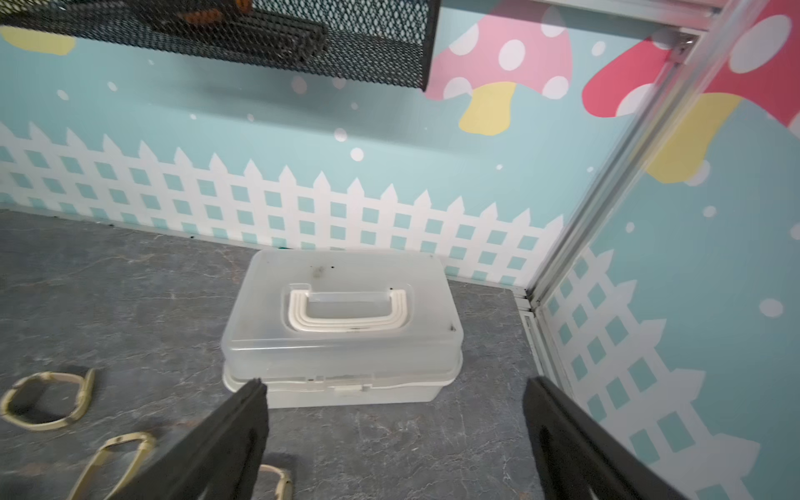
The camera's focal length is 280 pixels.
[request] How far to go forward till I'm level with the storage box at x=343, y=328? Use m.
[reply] 0.170 metres
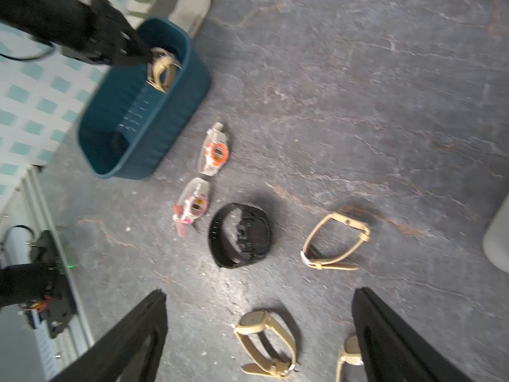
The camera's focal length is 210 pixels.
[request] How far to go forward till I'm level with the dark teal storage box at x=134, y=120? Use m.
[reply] 0.363 metres
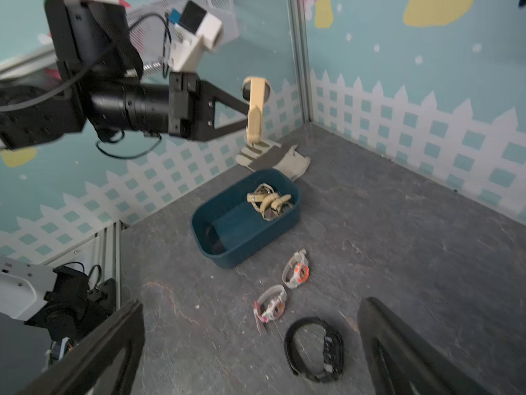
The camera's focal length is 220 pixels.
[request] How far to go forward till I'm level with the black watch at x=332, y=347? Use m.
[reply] 0.114 metres
